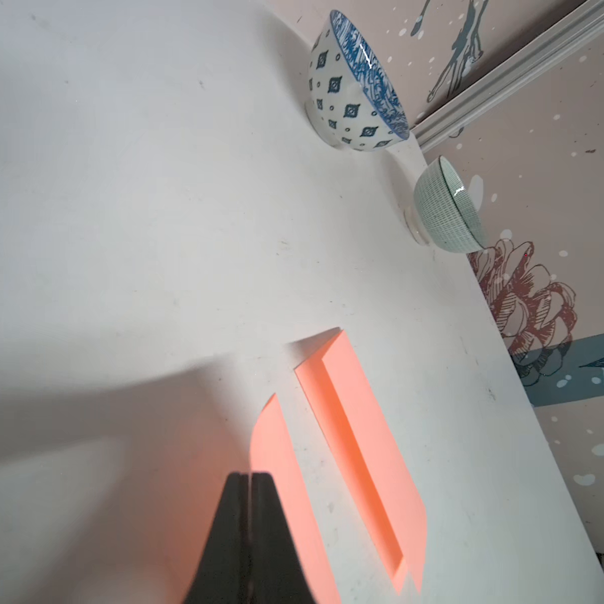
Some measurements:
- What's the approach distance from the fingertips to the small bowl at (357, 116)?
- 23.9cm.
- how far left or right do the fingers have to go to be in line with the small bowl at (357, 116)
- Right 8.1cm.
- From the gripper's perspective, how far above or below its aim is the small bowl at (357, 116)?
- Up 8.5cm.
